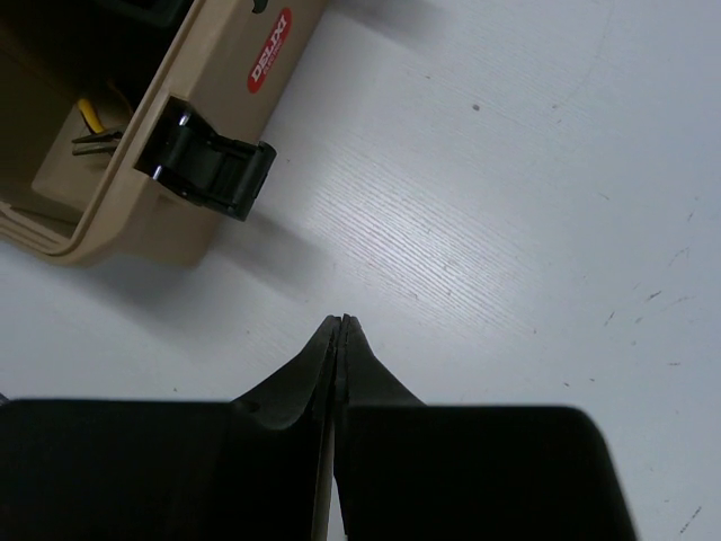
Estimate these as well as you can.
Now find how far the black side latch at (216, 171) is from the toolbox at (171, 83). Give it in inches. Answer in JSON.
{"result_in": 2.3}

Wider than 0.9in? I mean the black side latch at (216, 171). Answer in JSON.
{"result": true}

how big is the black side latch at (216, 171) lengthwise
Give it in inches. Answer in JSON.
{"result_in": 2.8}

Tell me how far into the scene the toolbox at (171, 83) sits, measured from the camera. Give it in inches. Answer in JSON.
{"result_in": 10.2}

